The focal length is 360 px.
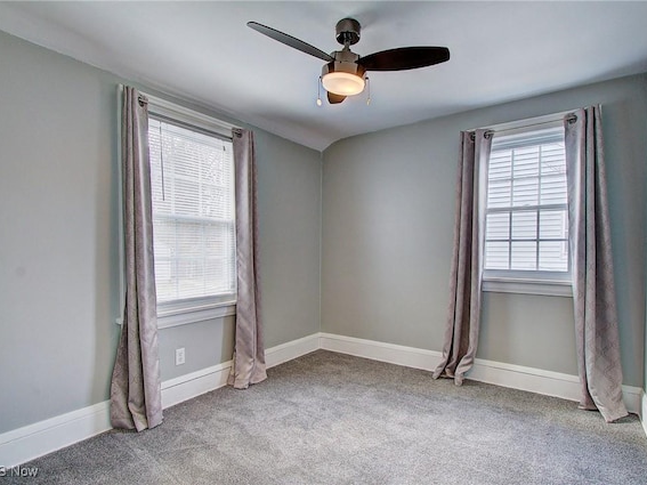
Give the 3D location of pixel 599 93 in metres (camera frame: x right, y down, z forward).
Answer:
(2.12, -1.15, 2.64)

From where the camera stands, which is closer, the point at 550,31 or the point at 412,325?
the point at 550,31

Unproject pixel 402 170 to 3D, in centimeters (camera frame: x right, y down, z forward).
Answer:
(82, -75, 368)

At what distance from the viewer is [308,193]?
415cm

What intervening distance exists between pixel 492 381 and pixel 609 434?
0.94 metres

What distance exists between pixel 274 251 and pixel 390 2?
2.49m

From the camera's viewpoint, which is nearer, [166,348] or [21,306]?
[21,306]

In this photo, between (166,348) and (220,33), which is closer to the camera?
(220,33)

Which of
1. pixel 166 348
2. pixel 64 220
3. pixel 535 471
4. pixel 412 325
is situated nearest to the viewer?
pixel 535 471

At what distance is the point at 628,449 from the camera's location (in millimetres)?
2058

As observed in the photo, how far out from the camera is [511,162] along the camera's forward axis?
10.1ft

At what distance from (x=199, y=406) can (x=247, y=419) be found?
46 centimetres

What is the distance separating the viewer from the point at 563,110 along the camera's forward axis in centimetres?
280

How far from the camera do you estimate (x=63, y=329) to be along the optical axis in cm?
227

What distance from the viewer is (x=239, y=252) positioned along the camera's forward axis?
3.23 m

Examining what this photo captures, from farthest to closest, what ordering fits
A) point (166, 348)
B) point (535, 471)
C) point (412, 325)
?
point (412, 325), point (166, 348), point (535, 471)

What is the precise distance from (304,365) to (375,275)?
3.97 feet

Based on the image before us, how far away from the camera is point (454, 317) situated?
3.17 metres

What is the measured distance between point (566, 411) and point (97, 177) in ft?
12.1

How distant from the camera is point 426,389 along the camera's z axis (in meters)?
3.01

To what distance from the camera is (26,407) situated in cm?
212

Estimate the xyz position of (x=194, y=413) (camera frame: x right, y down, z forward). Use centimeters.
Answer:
(-94, 125, 266)

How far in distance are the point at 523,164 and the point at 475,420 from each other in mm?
2109
